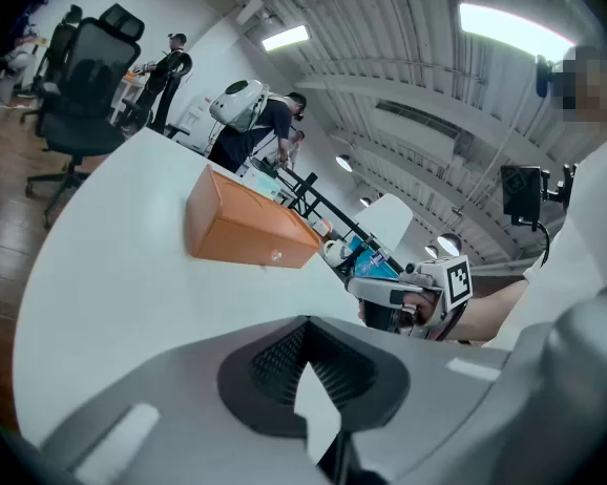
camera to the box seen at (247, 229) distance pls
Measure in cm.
I'd estimate 21 centimeters.
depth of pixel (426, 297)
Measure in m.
0.17 meters from the camera.
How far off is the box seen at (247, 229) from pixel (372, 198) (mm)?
roughly 4949 millimeters
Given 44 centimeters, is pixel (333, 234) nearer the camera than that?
No.
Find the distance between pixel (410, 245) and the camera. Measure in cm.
Roughly 423 centimeters from the viewpoint.
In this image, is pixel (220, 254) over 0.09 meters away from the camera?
Yes.
